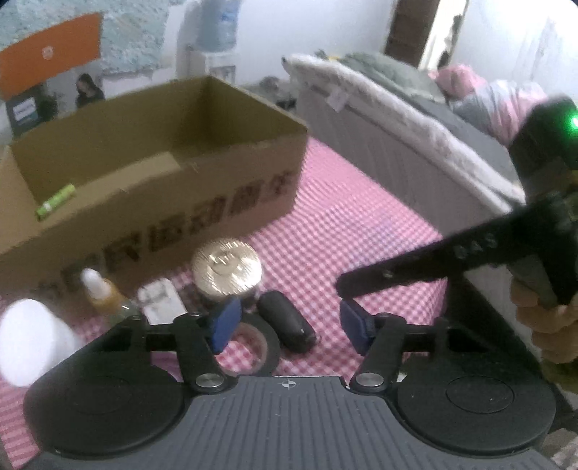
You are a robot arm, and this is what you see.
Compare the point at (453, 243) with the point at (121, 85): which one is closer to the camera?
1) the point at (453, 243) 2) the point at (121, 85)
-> 1)
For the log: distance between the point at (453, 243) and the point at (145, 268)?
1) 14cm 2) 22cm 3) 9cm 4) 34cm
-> 2)
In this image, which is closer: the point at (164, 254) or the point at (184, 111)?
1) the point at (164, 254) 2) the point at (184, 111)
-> 1)
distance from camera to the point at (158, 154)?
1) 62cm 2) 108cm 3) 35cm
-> 3)
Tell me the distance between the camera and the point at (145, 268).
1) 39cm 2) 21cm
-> 2)
